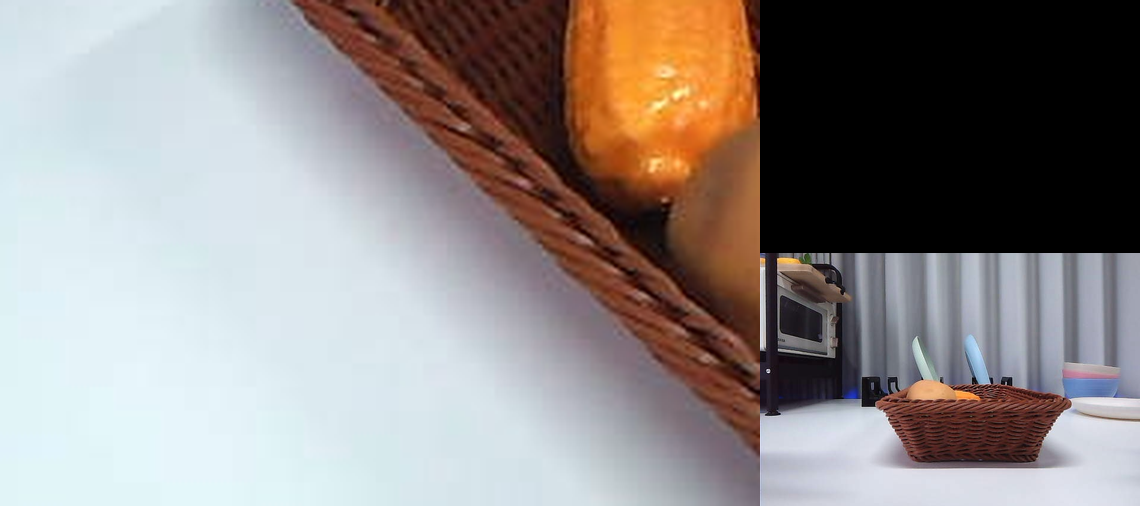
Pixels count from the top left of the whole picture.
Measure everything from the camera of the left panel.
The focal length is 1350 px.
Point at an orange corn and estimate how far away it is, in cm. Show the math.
Position in the image: (650, 13)
Edges: (567, 24), (749, 24)
Span in the image = 749 - 567 = 182 px
Real span ≈ 4.7 cm
Distance = focal length * real span / span in the image = 1350 * 4.7 / 182 = 34.9 cm
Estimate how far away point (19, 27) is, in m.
0.476
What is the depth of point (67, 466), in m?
0.373
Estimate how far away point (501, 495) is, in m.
0.347
